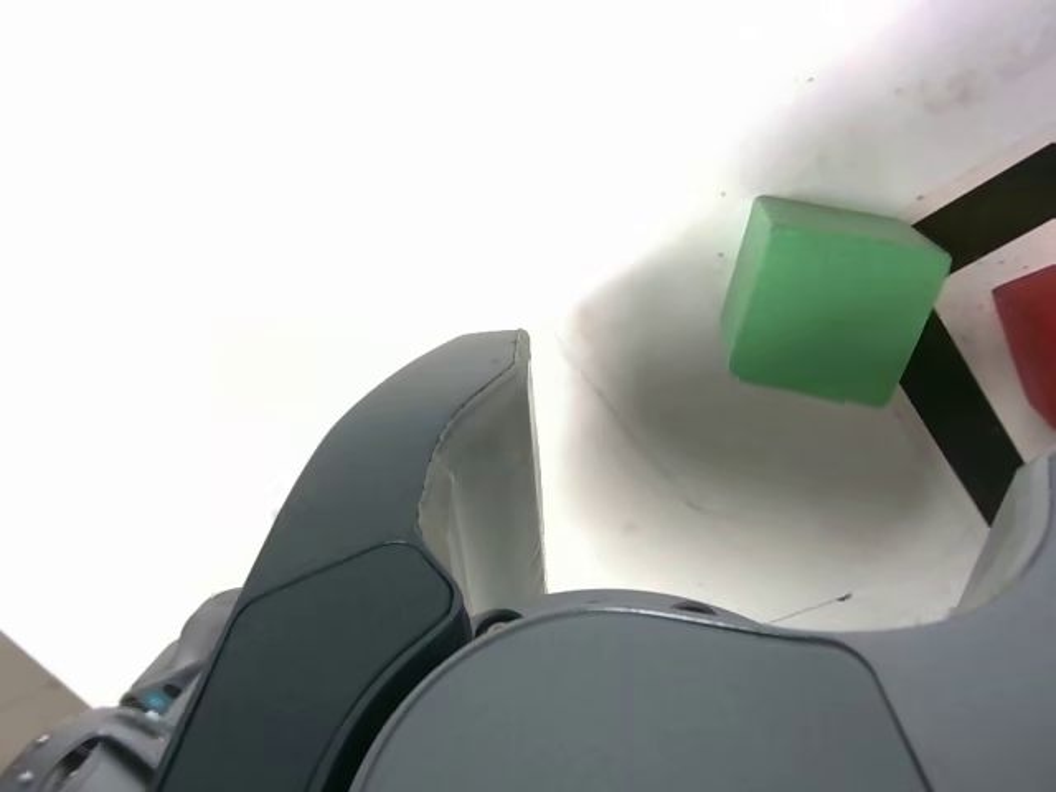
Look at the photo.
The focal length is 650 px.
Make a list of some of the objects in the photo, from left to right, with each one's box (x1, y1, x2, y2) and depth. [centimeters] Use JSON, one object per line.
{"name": "green cube", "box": [721, 196, 950, 406], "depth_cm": 15.1}
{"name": "red cube", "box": [993, 266, 1056, 429], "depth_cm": 16.5}

